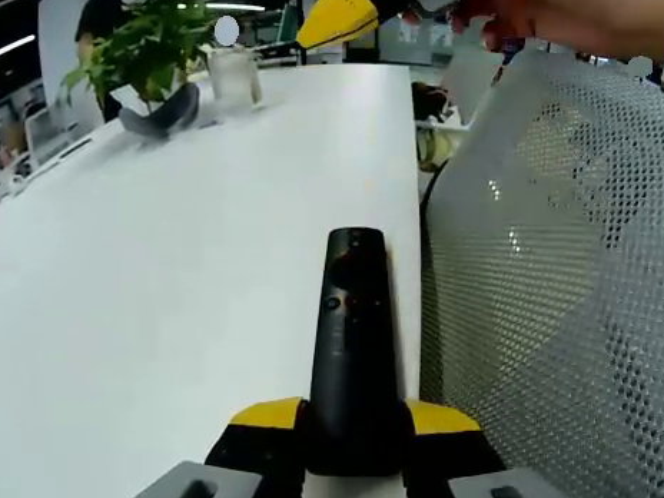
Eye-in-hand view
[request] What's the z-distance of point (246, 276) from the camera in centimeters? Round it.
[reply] 19
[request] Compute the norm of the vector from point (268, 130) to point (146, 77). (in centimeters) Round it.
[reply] 32
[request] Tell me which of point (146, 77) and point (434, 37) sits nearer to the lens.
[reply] point (146, 77)
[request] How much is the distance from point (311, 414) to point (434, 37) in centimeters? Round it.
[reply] 598
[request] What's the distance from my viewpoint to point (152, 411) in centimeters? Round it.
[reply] 12
